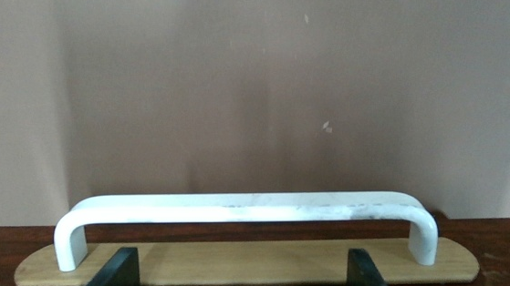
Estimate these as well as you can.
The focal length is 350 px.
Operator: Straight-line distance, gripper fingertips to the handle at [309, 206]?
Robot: 4.3 cm.
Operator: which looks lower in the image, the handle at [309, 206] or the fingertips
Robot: The fingertips.
